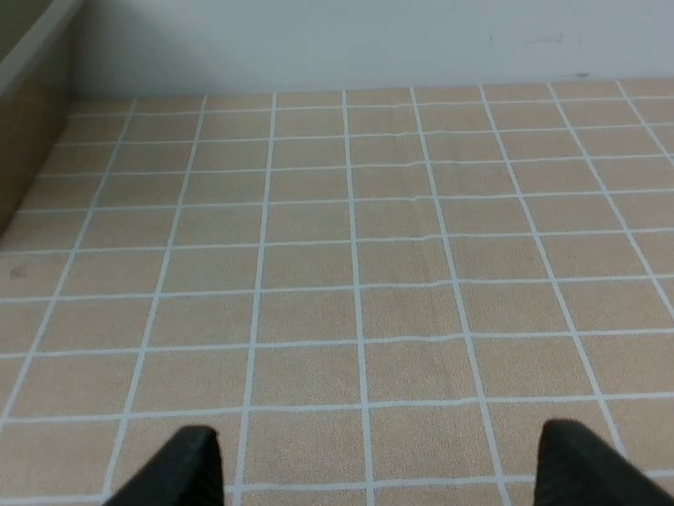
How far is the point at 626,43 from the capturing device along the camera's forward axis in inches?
22.58

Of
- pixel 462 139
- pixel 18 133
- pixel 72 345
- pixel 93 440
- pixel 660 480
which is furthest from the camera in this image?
pixel 462 139

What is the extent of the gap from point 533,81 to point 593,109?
5.7 centimetres

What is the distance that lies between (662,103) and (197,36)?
12.45 inches

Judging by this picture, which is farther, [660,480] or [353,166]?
[353,166]

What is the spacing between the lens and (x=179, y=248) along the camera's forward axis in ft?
1.403

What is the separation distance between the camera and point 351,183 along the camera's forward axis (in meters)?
0.476

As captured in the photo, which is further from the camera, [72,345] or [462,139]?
[462,139]

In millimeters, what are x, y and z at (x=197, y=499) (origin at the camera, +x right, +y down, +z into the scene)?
(-17, 31, 102)

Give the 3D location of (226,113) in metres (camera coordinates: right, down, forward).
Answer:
(-0.075, -0.094, 0.556)

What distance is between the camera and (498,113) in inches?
21.51

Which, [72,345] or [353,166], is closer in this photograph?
[72,345]

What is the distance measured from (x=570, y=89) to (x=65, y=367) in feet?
1.281

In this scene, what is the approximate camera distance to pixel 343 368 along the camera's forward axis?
13.76 inches

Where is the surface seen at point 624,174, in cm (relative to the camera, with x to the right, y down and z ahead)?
(16.7, -4.5, 47.6)

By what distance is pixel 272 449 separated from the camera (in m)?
0.314

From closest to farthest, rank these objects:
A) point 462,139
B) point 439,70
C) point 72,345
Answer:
point 72,345, point 462,139, point 439,70

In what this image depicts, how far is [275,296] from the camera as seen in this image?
392 millimetres

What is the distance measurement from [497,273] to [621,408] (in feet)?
0.323

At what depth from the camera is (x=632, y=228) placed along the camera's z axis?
0.430m

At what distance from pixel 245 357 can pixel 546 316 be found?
138mm

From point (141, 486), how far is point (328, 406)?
0.239m

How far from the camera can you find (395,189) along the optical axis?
0.469 meters
